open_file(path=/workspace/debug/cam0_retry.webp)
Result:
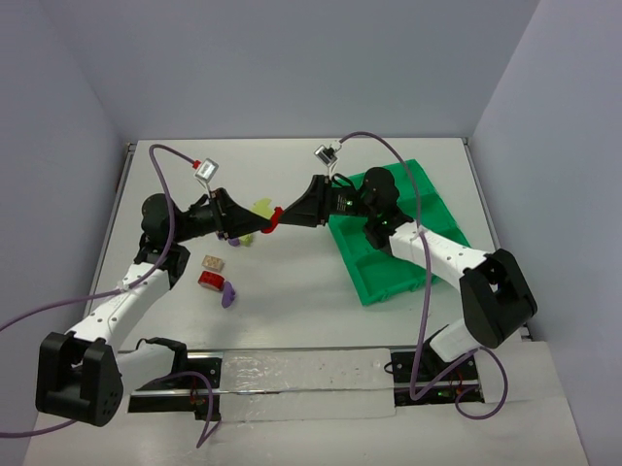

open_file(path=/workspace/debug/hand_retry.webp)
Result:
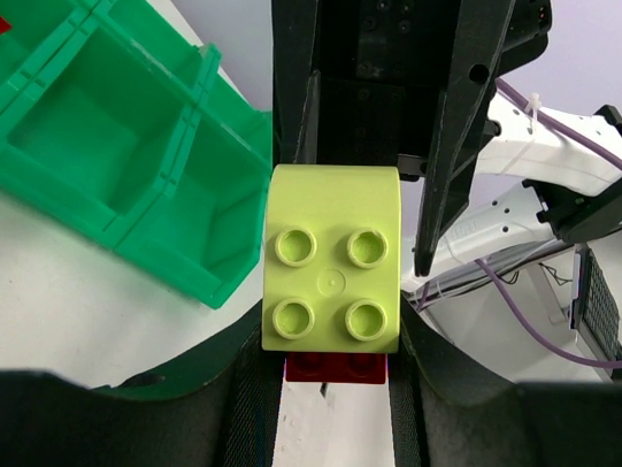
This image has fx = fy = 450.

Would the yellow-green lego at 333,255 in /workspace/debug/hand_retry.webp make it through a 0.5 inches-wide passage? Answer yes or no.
No

